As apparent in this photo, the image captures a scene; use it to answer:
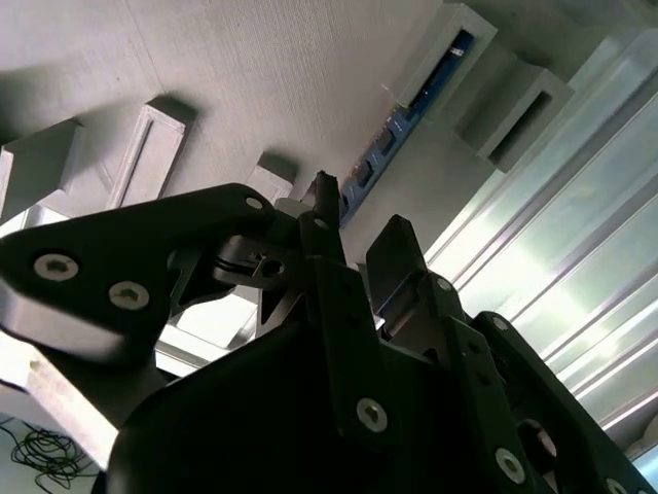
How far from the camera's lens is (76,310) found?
61mm

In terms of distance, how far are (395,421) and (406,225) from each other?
0.092 meters

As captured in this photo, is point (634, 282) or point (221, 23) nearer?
point (221, 23)

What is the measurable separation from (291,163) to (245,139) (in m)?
0.021

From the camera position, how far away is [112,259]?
7.3cm

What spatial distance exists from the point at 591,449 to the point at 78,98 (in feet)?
0.649

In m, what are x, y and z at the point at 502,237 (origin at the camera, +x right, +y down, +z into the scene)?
(0.086, -0.004, 0.199)

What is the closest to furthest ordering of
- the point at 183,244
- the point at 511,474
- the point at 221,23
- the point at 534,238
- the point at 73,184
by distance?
the point at 511,474 < the point at 183,244 < the point at 221,23 < the point at 73,184 < the point at 534,238

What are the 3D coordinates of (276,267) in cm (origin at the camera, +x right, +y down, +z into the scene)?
(-1.4, 0.6, 10.8)

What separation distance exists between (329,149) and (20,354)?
13.0 cm

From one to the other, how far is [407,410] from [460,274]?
0.146 metres

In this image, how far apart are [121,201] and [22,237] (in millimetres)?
112

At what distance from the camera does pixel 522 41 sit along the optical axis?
15.0 centimetres

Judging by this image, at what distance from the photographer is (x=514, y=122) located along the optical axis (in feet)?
0.471

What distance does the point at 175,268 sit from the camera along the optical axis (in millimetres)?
85

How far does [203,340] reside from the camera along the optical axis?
235 mm

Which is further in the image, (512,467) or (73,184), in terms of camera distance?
(73,184)

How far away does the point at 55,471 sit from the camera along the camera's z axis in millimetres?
1498

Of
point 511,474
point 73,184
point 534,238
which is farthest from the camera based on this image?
point 534,238

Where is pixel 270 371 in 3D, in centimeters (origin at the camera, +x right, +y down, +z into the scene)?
(-1.0, 2.2, 7.1)

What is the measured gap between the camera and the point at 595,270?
20.8 centimetres

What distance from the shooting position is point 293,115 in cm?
16.3

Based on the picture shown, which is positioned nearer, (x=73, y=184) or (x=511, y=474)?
(x=511, y=474)
